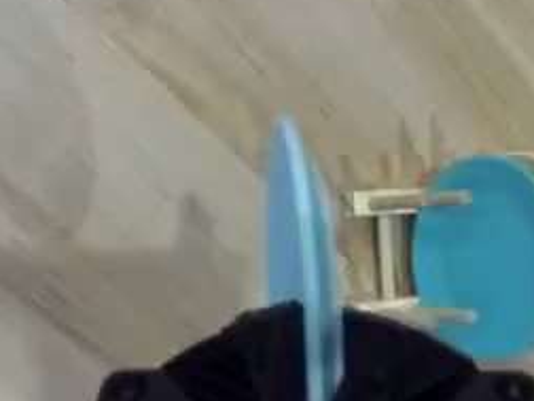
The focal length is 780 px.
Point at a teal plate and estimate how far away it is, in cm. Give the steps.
Position in the image: (488, 247)
Opposite edges: (489, 155), (489, 357)
Apparent span = 357 - 155 = 202 px
True span ~ 11.2 cm
Depth = focal length * true span / apparent span = 780 * 11.2 / 202 = 43.2 cm
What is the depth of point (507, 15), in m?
0.52
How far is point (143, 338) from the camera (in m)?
0.42
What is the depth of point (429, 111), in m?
0.49
